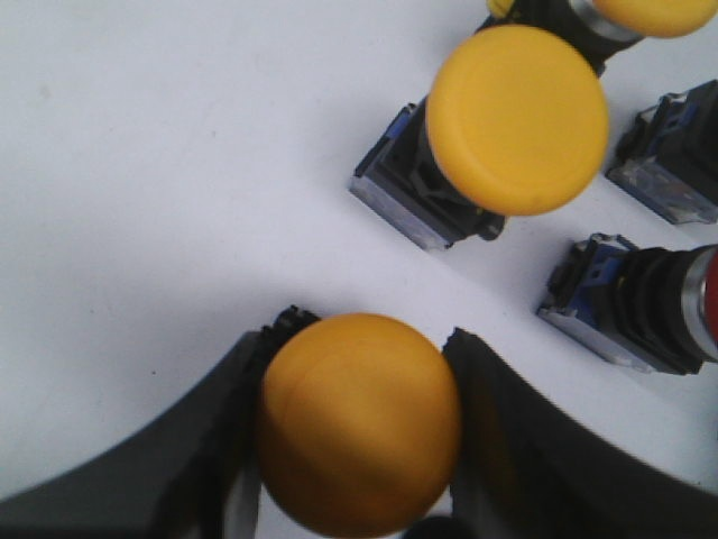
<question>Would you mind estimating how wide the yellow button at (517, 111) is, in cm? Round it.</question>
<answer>I'd put it at 4 cm.</answer>
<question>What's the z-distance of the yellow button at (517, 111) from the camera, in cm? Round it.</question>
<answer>That's 11 cm.</answer>
